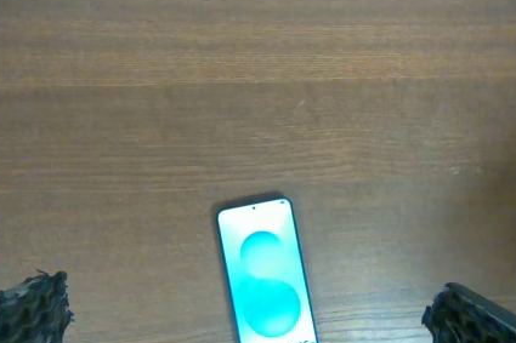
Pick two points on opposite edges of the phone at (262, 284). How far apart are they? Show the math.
Real size ≈ 7.4 cm
Opposite edges: (230, 291), (305, 277)
Size in pixels = √((305 − 230)² + (291 − 277)²) = 76 px
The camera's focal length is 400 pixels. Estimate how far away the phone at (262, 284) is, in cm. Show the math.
Distance = focal length × real size ÷ size in pixels = 400 × 7.4 ÷ 76 = 38.9 cm
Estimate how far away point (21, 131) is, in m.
0.371
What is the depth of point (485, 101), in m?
0.439
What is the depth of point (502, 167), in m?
0.435
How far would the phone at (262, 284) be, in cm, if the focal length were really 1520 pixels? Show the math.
Distance = focal length × real size ÷ size in pixels = 1520 × 7.4 ÷ 76 = 148.0 cm
